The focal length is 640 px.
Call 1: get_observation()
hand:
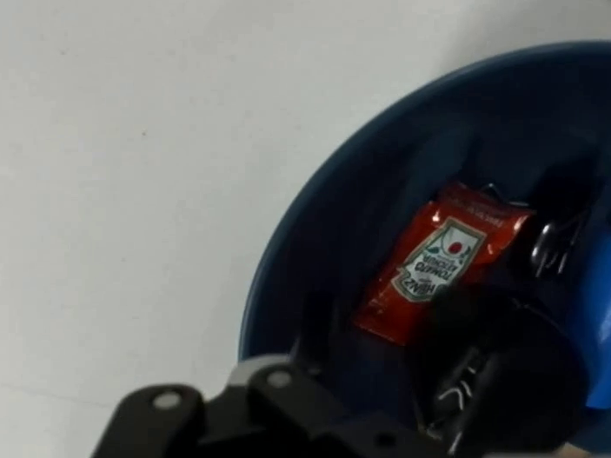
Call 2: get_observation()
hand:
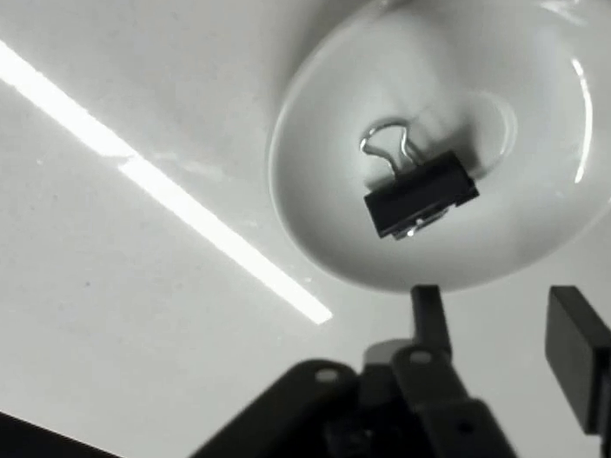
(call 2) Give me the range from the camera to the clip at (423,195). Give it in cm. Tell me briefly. 19.2 centimeters.
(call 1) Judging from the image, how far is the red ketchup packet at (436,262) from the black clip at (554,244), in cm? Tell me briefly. Around 3.9 centimeters.
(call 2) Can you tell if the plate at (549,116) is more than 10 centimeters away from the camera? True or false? true
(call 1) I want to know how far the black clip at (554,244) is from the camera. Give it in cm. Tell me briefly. About 20.2 centimeters.
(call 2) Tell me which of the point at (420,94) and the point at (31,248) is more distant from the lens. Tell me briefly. Looks like the point at (31,248).
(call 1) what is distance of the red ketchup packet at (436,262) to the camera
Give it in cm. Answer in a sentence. That's 20.7 centimeters.
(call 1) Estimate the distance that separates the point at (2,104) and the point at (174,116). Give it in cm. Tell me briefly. Approximately 5.0 centimeters.
